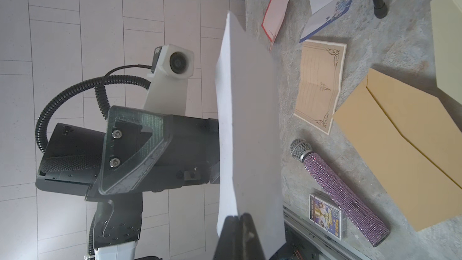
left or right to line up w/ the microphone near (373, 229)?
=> Hmm, right.
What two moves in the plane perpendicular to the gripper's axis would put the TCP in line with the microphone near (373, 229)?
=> It's 0.232 meters right and 0.254 meters down.
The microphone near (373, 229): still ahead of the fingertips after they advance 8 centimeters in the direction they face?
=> yes
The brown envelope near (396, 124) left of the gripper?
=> no
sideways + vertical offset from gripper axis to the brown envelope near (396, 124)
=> Shift 0.263 meters right and 0.099 meters down.
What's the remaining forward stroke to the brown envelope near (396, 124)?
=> It's 0.238 meters.
